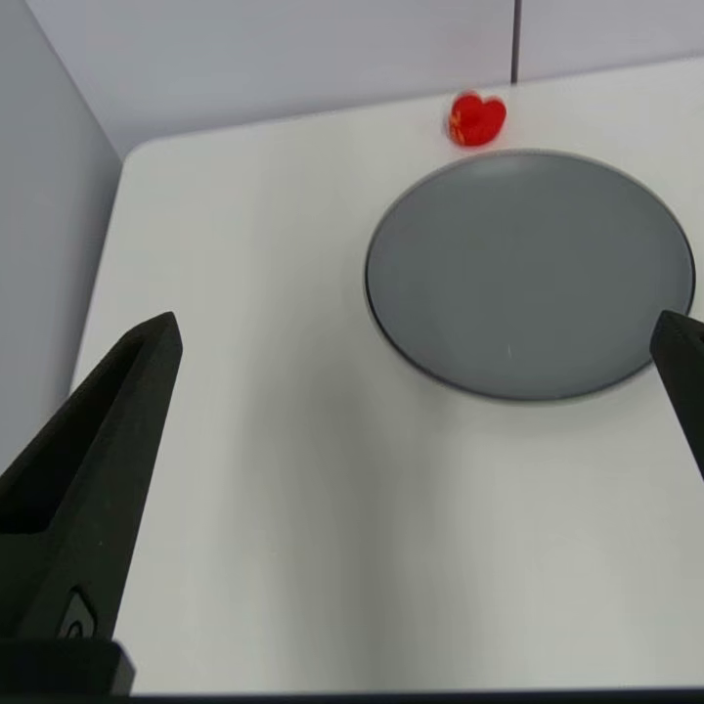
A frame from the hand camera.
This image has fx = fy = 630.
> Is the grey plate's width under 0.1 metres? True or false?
false
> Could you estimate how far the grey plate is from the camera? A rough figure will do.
0.46 metres
